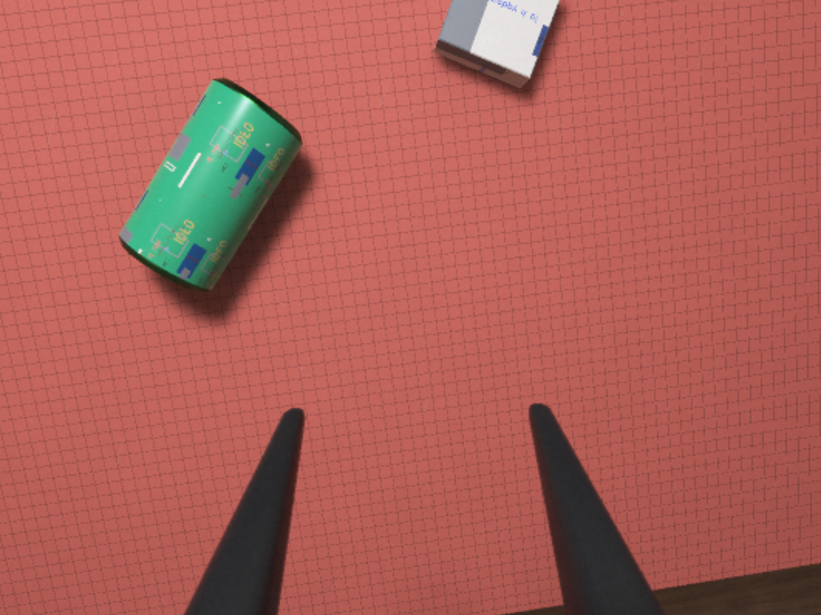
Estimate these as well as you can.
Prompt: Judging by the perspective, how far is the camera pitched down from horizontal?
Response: 83°.

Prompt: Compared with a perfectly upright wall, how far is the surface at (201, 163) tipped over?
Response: 80°.

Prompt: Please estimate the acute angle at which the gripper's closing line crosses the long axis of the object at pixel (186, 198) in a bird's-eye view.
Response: 55°.

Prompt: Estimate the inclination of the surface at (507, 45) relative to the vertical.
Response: 90°.

